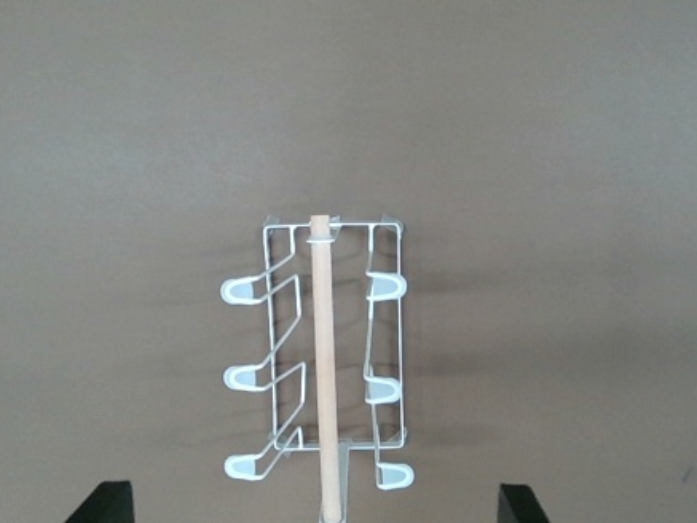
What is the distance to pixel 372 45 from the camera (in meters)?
0.591

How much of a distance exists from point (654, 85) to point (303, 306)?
398 mm

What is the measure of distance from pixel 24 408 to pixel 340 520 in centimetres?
38.0

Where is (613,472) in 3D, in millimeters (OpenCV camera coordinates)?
(275, 220, 628)

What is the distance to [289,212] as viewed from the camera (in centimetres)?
61.0

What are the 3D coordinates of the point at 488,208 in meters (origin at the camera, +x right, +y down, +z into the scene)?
(0.137, -0.052, 0.604)

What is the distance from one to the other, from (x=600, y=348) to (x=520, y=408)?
3.96 inches

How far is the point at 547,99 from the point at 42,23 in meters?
0.488

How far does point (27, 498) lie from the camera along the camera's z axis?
25.54 inches

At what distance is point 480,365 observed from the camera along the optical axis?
2.034 ft

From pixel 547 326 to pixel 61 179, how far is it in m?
0.504

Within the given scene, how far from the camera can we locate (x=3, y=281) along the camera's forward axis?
2.052 ft

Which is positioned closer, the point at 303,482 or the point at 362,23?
the point at 362,23

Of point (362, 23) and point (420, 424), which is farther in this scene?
point (420, 424)

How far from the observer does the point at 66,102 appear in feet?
1.987

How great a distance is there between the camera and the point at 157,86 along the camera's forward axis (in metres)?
0.602

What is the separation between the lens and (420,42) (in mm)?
590

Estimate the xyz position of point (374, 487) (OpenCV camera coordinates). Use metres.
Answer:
(0.027, 0.236, 0.637)

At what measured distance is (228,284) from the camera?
0.459 meters

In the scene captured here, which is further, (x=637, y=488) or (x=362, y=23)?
(x=637, y=488)

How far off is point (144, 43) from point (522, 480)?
0.577 meters
